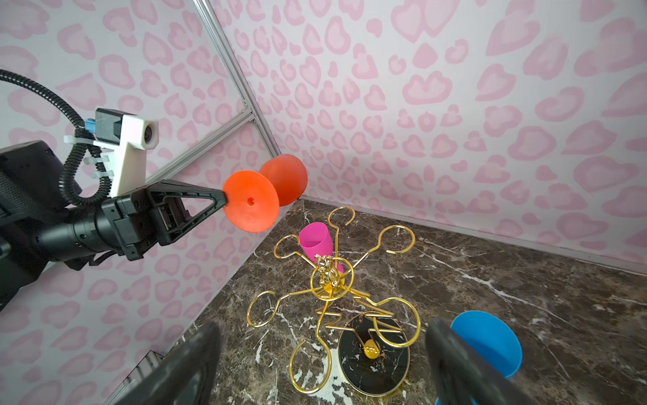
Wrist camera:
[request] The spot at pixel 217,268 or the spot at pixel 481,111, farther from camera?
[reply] The spot at pixel 217,268
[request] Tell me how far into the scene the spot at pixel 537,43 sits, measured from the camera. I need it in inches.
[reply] About 14.4in
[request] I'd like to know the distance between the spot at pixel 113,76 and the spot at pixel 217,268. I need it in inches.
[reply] About 24.1in
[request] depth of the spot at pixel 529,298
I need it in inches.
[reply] About 18.8in
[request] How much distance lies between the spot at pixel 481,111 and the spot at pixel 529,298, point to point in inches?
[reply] About 15.0in
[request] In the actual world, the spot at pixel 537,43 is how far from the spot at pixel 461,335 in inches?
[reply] About 18.2in
